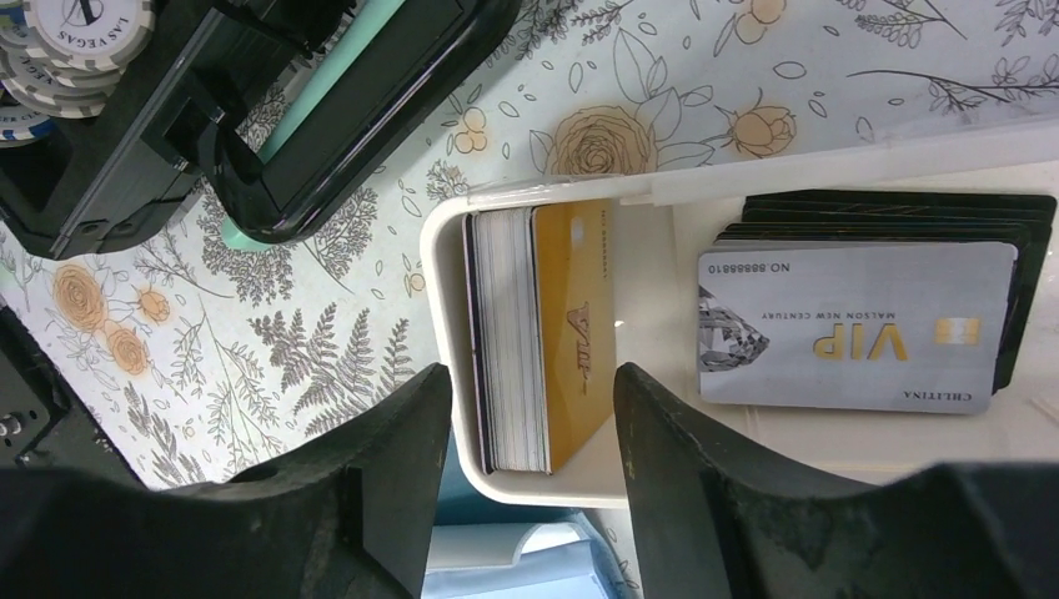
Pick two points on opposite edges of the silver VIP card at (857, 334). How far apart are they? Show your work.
Actual size ~ 5.3 cm
Opposite edges: (857, 247), (857, 408)
Size in pixels = 408 - 247 = 161 px
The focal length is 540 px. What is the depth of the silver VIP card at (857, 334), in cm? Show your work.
Distance from the camera = focal length * actual size / size in pixels = 540 * 5.3 / 161 = 17.8 cm
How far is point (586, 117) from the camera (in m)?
0.20
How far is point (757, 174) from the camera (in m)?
0.13
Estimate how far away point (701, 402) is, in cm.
19.9
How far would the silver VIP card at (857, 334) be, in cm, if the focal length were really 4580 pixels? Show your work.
Distance from the camera = focal length * actual size / size in pixels = 4580 * 5.3 / 161 = 150.8 cm
